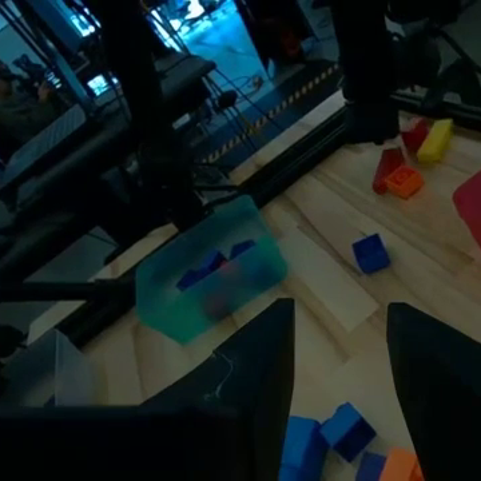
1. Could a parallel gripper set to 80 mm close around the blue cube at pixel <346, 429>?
Yes.
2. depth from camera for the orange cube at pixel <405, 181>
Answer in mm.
~519 mm.
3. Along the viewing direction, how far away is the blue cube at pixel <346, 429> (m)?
~0.323 m.
